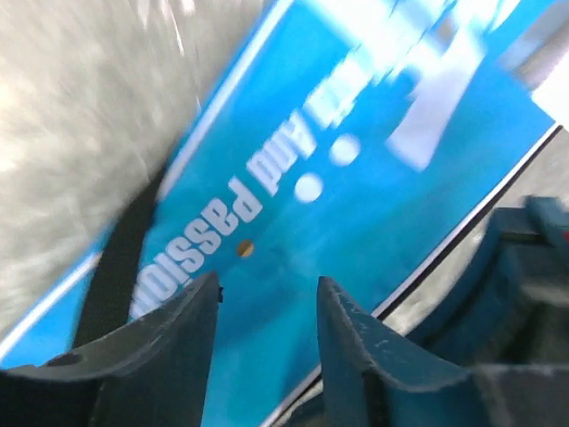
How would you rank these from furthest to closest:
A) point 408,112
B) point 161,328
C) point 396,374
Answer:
point 408,112 > point 161,328 > point 396,374

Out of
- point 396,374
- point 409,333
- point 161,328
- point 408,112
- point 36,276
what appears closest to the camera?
point 396,374

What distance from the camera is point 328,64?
194 mm

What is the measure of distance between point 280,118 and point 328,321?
113 millimetres

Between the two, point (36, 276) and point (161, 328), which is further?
point (36, 276)

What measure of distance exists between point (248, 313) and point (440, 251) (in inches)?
3.72

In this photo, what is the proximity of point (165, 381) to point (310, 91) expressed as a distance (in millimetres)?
152

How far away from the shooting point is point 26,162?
0.561 ft

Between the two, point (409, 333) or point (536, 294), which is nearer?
point (536, 294)

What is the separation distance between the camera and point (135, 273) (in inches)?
7.34

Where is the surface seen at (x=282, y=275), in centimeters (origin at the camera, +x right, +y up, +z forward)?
(-0.1, -2.8, 19.2)

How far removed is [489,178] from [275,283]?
11.1 centimetres

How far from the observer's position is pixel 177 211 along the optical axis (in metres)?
0.189

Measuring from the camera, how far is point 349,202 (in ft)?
0.640

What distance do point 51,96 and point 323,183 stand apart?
0.118 m

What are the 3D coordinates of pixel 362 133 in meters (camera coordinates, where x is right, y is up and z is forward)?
(0.035, 0.036, 0.195)

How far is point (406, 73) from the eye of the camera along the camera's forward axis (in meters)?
0.200

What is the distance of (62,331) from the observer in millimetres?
181

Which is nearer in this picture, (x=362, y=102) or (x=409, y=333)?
(x=409, y=333)

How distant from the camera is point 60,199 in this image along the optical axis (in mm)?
179

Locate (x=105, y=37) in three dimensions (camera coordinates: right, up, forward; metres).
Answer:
(-0.074, 0.073, 0.179)

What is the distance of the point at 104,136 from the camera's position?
18.3cm

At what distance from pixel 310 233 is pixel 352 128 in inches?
2.00
